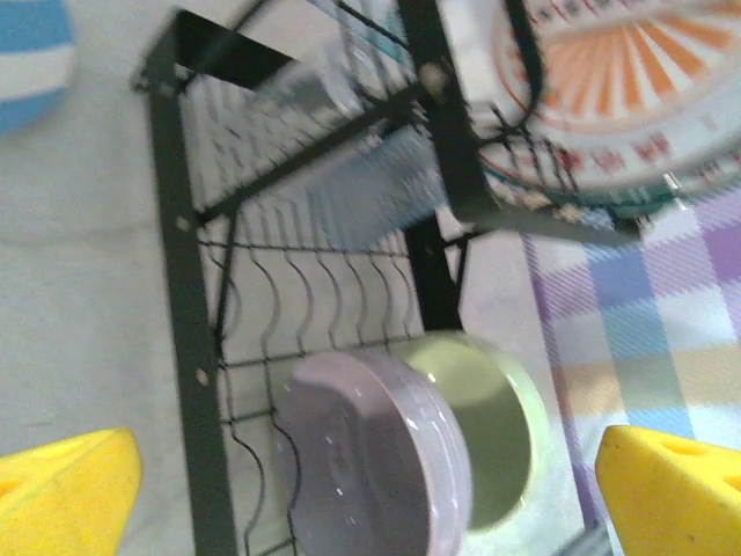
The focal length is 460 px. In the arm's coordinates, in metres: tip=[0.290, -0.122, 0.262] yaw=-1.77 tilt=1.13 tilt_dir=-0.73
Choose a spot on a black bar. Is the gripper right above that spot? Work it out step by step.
Black bar: pixel (435, 289)
Where the gripper would land: (43, 479)
Offset right in the picture ≈ 0.300 m
Offset up in the picture ≈ 0.188 m
Picture right, in the arm's axes = (cos(yaw), sin(yaw)) = (cos(-1.77), sin(-1.77)) = (-0.198, -0.980)
Picture up, in the arm's axes = (-sin(yaw), cos(yaw)) = (0.980, -0.198)
Move = offset right × picture right + offset up × picture up = 0.300 × (-0.198, -0.980) + 0.188 × (0.980, -0.198) = (0.125, -0.331) m
New position = tip + move = (0.290, -0.122) + (0.125, -0.331) = (0.415, -0.453) m
Distance to move = √(0.125² + (-0.331)²) = 0.354 m
Lined up (within 0.02 m)? 0.354 ≥ 0.02, so no
